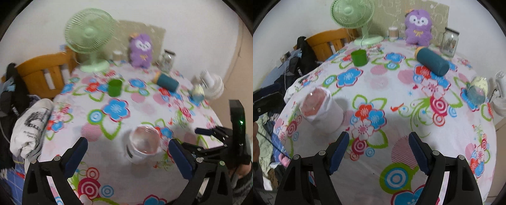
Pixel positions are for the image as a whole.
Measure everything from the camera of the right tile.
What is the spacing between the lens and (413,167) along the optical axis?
12.7 cm

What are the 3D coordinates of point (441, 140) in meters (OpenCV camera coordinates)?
(0.115, 0.060, 0.143)

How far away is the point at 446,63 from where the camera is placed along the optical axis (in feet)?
0.66

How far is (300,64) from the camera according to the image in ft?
1.97

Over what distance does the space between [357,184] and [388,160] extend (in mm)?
67

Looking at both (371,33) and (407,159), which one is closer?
(407,159)

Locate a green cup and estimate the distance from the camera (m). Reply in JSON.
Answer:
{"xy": [359, 58], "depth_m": 0.269}

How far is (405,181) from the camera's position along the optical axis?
11.6cm

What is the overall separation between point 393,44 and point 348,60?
0.753 ft

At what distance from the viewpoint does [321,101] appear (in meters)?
0.13

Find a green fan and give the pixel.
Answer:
(354, 17)

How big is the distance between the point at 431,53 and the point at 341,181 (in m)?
0.37

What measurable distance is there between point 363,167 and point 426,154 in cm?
10.8

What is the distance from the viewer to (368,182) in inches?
4.74

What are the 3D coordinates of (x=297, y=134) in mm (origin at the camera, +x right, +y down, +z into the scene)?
(-210, 67, 178)

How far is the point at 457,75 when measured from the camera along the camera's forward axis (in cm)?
24.0

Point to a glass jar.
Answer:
(450, 42)

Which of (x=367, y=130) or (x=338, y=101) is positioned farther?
(x=338, y=101)

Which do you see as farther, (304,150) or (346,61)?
(346,61)

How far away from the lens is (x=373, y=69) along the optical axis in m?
0.28

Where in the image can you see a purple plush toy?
(418, 27)
